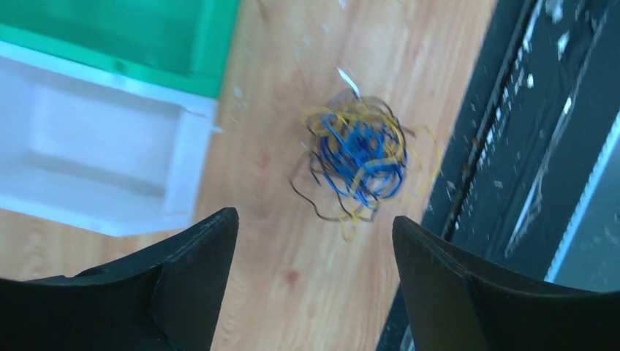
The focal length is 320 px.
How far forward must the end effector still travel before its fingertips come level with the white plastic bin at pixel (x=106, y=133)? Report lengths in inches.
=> 5.6 inches.
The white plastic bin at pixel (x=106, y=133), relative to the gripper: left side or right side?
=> Left.
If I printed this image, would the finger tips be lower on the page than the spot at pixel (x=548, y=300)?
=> No.
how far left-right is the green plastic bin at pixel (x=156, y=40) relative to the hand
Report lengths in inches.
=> Left 5.8 inches.
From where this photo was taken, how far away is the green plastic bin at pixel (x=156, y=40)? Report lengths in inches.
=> 11.2 inches.
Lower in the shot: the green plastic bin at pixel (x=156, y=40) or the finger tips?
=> The finger tips.
